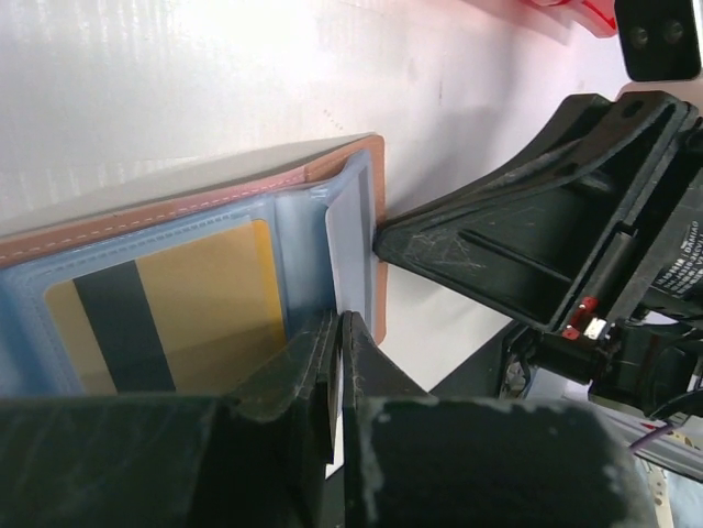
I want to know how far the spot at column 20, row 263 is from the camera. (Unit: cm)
9.2 centimeters from the camera.

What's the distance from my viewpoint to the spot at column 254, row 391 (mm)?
77 millimeters from the camera.

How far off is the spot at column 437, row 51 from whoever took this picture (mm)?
Approximately 193 millimeters.

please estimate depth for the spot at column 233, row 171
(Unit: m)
Estimated at 0.130 meters.

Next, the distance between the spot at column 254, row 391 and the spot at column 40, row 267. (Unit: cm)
About 5.9 centimeters, straight-line.

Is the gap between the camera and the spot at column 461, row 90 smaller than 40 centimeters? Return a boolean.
True

